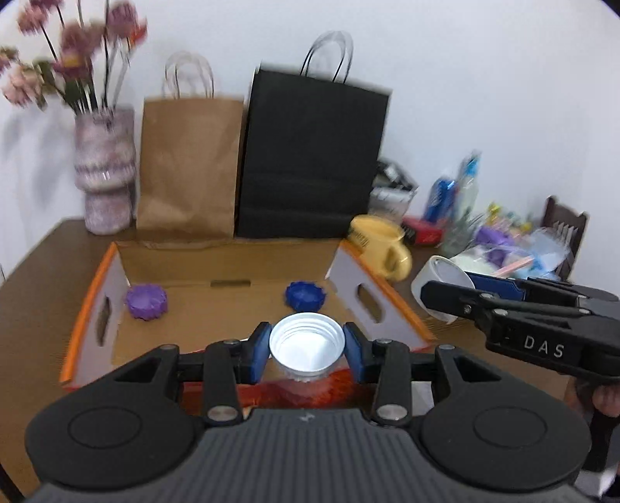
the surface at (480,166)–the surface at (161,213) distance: 0.832 metres
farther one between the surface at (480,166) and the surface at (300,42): The surface at (480,166)
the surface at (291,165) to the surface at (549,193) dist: 1.044 metres
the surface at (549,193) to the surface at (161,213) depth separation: 0.324 metres
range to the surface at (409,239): 0.660 metres
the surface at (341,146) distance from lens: 0.494 metres
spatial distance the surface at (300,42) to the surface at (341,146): 0.248 metres
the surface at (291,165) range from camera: 0.494 metres
